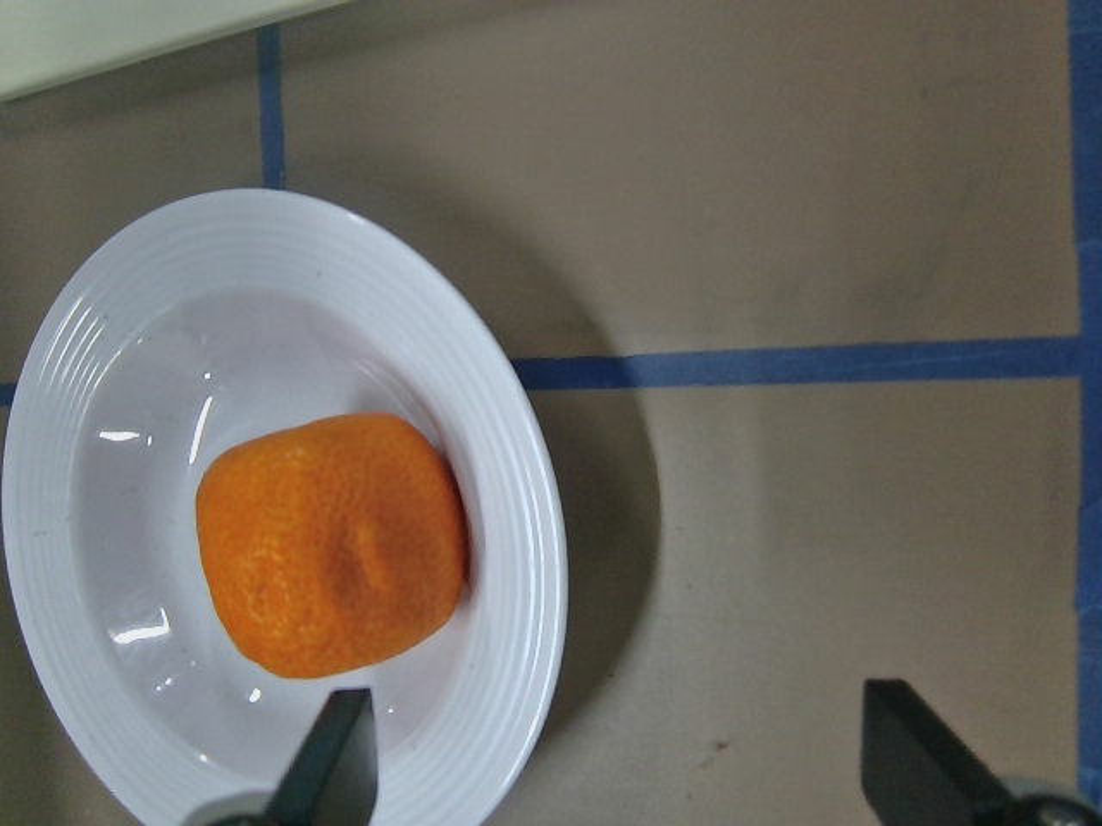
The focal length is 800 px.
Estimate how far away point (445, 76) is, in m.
0.250
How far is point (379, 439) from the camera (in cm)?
21.5
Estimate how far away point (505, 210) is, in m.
0.245
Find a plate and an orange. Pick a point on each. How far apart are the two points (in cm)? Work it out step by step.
Plate: at (243, 314), depth: about 25.8 cm
Orange: at (331, 523), depth: about 19.8 cm
Gap in the image plane: about 7.5 cm
Depth gap = 25.8 - 19.8 = 6.0 cm
Straight-line distance = sqrt(gap in the image plane^2 + depth gap^2) = sqrt(7.5^2 + 6.0^2) = 9.6 cm
